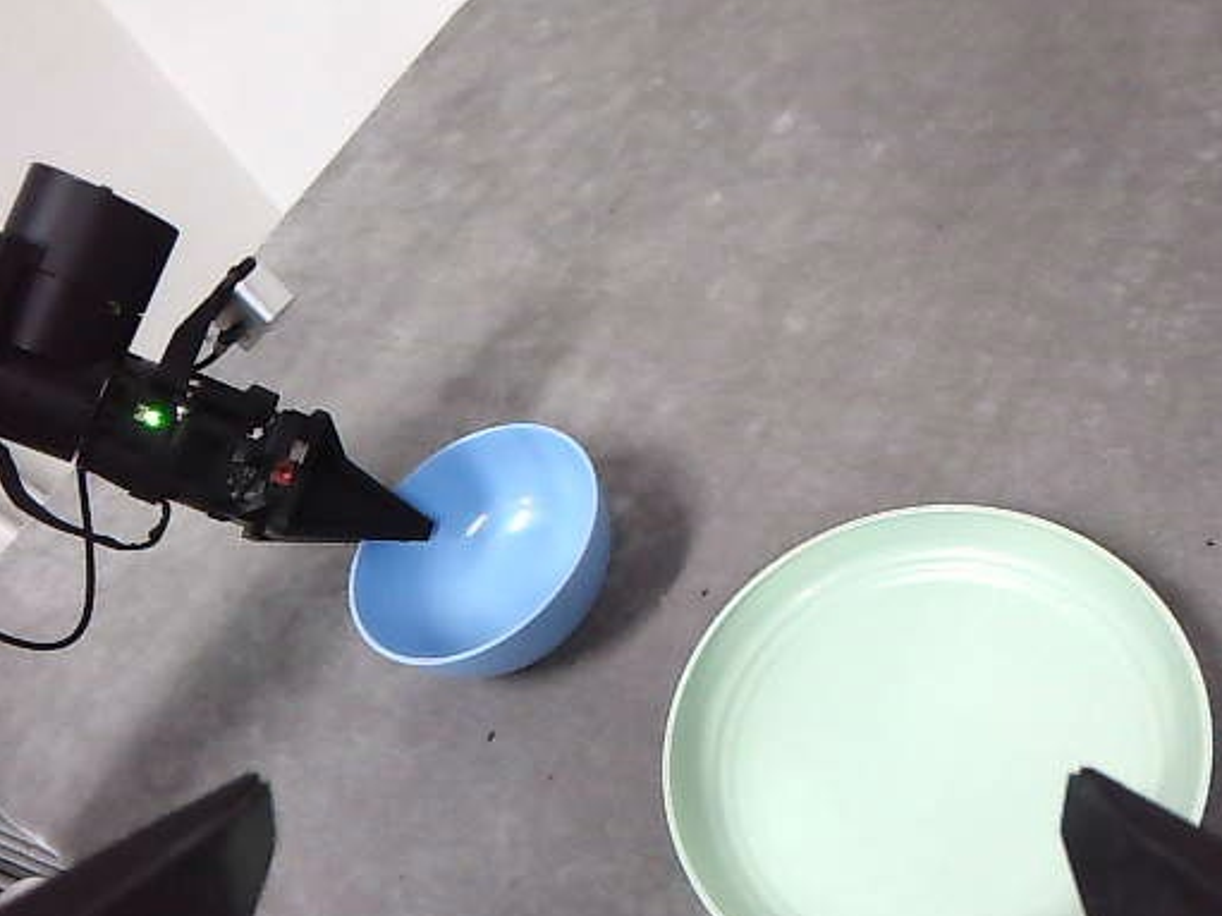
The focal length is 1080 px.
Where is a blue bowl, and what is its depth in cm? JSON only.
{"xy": [481, 599], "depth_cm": 53.9}
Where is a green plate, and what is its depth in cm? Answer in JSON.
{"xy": [895, 699], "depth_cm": 42.5}
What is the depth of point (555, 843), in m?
0.458
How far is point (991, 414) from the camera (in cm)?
48.9
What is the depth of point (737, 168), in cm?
66.8
